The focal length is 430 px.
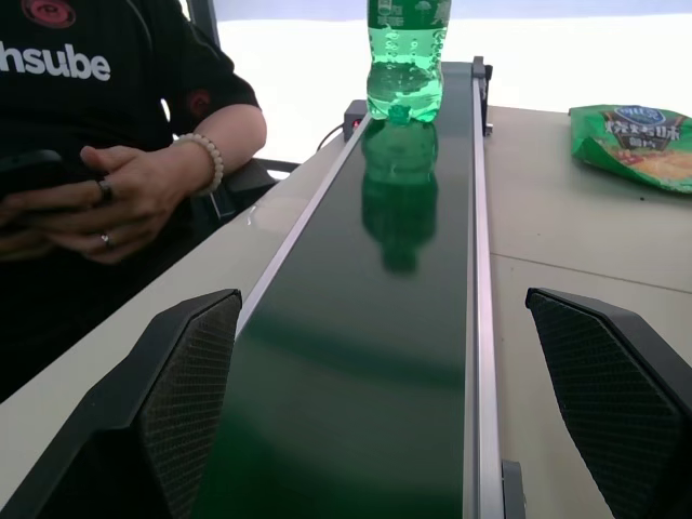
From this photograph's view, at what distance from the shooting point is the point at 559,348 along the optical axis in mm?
89

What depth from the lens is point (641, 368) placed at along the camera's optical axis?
0.065 metres

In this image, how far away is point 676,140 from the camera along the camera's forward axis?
42.8 centimetres

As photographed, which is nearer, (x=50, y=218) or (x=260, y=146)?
(x=50, y=218)

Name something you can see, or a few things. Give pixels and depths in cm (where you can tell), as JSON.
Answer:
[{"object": "bottle", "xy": [406, 60], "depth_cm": 33.1}, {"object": "belt", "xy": [369, 358]}]

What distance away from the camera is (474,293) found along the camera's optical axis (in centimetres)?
17.2

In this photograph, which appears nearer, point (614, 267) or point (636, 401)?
point (636, 401)

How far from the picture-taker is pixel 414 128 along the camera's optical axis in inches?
13.98

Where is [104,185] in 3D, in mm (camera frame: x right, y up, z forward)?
(-210, 67, 373)

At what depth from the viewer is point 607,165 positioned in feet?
1.297

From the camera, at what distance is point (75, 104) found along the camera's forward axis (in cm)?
53.1

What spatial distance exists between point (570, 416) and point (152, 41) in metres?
0.722

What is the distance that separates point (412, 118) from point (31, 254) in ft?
1.176

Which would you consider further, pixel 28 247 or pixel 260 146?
pixel 260 146

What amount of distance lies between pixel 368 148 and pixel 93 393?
284 millimetres

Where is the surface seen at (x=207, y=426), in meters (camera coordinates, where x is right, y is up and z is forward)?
(-0.025, -0.031, 0.079)

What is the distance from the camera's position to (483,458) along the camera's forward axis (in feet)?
0.381

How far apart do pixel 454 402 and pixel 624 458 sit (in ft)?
0.213
